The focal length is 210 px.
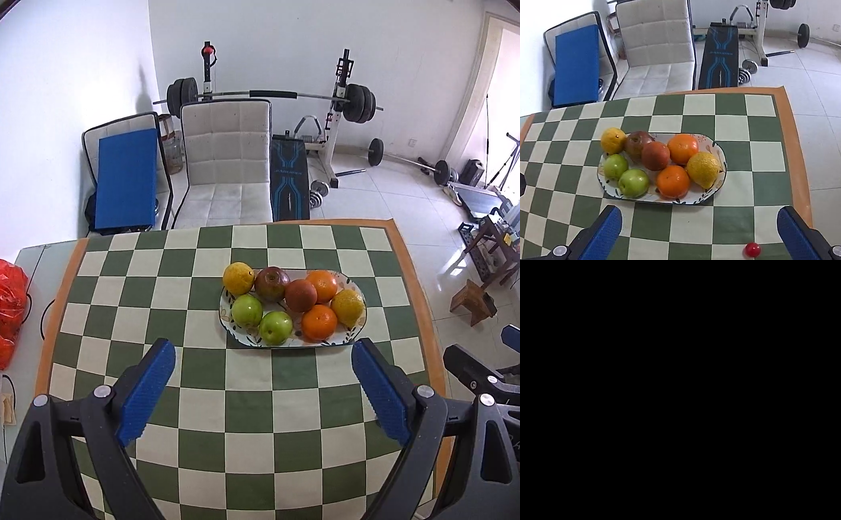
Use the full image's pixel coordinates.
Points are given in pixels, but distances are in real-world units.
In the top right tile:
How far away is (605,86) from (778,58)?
1.602m

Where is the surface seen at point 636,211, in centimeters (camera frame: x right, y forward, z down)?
(-9.0, 38.2, 16.2)

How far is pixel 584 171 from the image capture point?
0.457 meters

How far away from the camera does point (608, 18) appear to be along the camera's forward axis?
173.6 cm

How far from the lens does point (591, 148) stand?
0.495 meters

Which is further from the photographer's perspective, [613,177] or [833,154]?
[833,154]

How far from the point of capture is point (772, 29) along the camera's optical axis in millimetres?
1980

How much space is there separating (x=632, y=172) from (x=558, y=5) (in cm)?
140.6

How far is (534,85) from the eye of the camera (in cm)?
96.9

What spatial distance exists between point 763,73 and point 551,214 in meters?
1.772

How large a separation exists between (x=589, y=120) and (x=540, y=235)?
34.3 cm

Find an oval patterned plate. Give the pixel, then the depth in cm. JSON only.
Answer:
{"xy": [720, 182], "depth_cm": 36.8}

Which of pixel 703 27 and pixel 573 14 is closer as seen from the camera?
pixel 573 14

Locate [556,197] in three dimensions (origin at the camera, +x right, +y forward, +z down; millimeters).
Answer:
(-317, 424, 158)

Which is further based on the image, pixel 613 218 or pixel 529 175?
pixel 529 175

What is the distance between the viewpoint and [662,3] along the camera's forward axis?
900 millimetres

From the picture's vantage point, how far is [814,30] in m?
1.838

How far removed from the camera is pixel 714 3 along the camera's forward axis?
1804 millimetres
